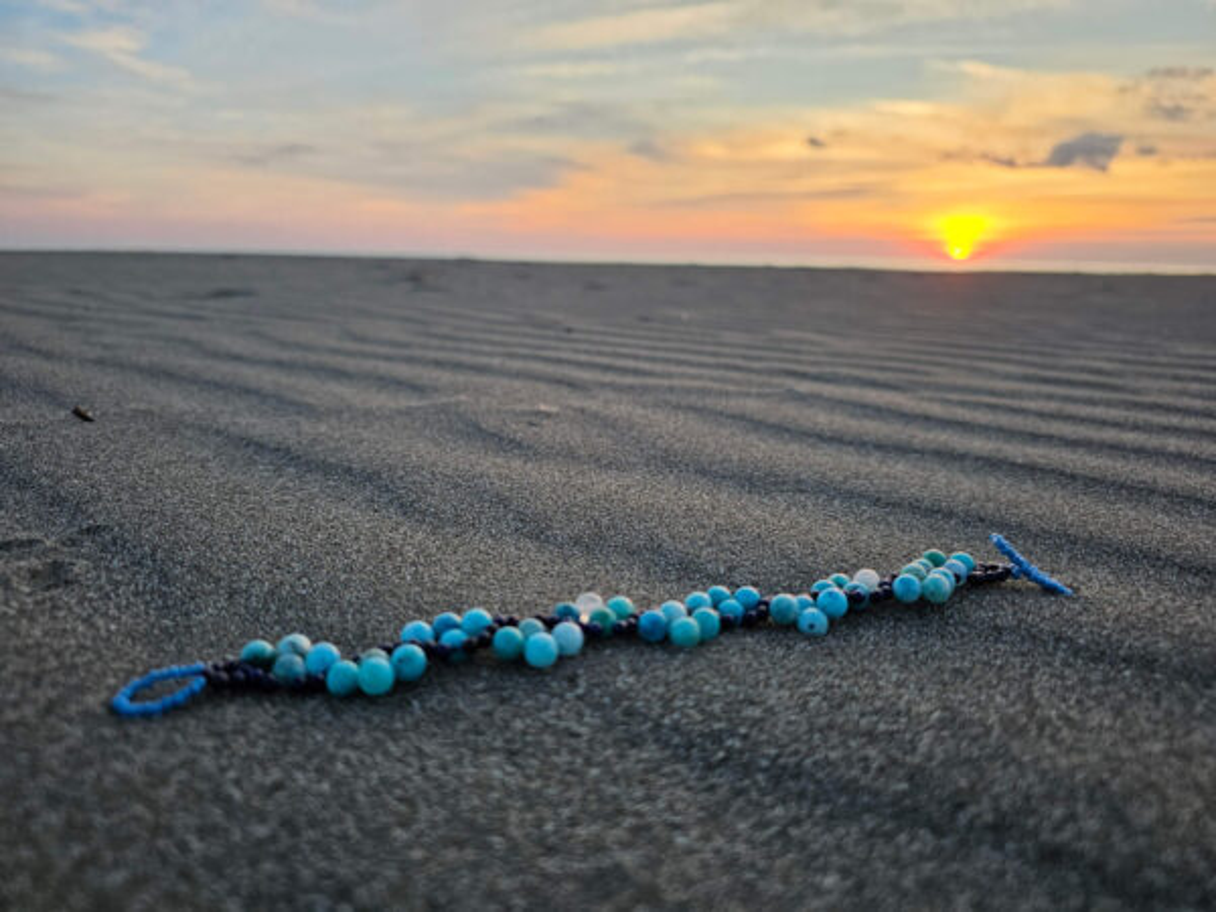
For this image, determine the depth of the blue toggle clasp at pixel x=169, y=698. No need to be exact.
Answer:
About 20cm.
How long does the beading cord at pixel x=572, y=631 measure from end to end? No need to be exact.
Answer:
My estimate is 18cm.
Please report the distance between the lens and the beading cord at pixel x=572, y=631. No need to be exact.
Answer:
23cm or so.
